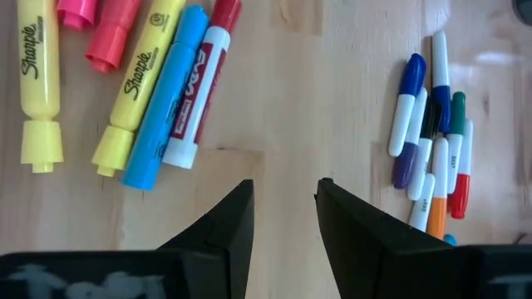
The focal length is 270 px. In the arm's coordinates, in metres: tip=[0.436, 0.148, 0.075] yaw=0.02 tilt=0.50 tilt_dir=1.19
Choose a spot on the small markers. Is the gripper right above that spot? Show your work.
Small markers: pixel (440, 166)
Going straight down, the gripper lands at: (256, 188)
Error right in the picture ≈ 0.152 m
Error up in the picture ≈ 0.016 m
Picture right, in the arm's axes = (cos(yaw), sin(yaw)) = (cos(0.02), sin(0.02)) = (1.000, 0.020)
Picture up, in the arm's axes = (-sin(yaw), cos(yaw)) = (-0.020, 1.000)
Move = error right × picture right + error up × picture up = 0.152 × (1.000, 0.020) + 0.016 × (-0.020, 1.000) = (0.152, 0.019) m
Goal = tip + move = (0.436, 0.148) + (0.152, 0.019) = (0.588, 0.167) m
Length of the move = √(0.152² + 0.019²) = 0.153 m
Lined up (within 0.02 m)? 0.153 ≥ 0.02, so no
